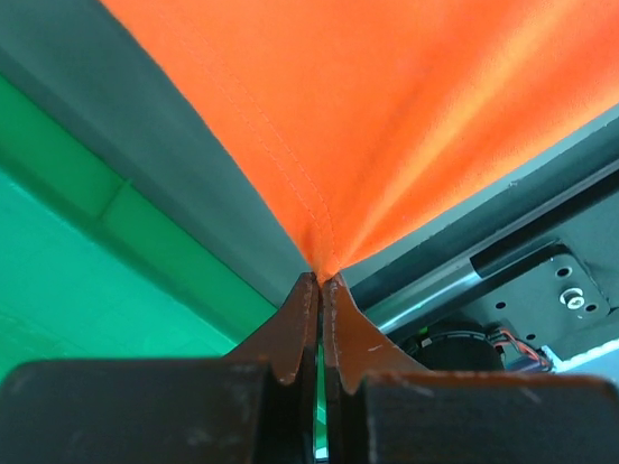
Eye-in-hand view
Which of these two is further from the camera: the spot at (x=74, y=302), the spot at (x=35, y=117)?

The spot at (x=74, y=302).

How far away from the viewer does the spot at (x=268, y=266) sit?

0.260 meters.

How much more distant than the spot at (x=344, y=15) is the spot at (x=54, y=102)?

0.035 meters.

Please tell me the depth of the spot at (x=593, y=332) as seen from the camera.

0.289 meters.

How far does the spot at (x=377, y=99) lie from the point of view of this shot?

0.175 meters.

